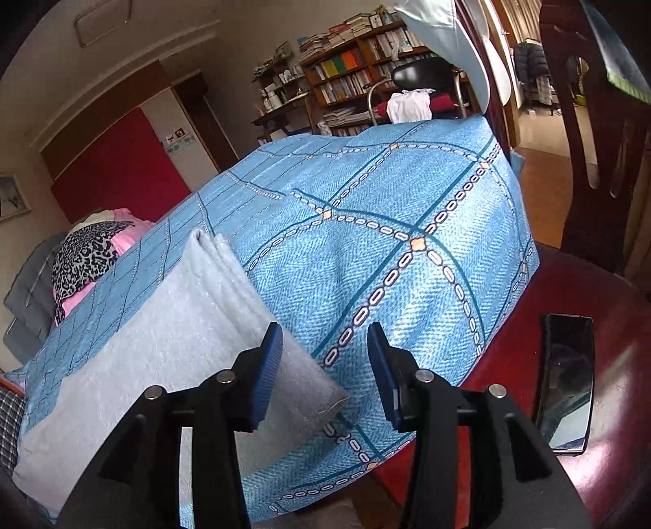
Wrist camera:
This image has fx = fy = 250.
**Estimate the camera's range to the woven bedspread seen at column 407, row 203.**
20.4 centimetres.

**Is it pixel column 451, row 271 or pixel column 521, row 319 that's farther from the camera?**
Pixel column 521, row 319.

**I need to know: is pixel column 501, row 146 nearer the camera than pixel column 268, row 117 is? (Y/N)**
Y.

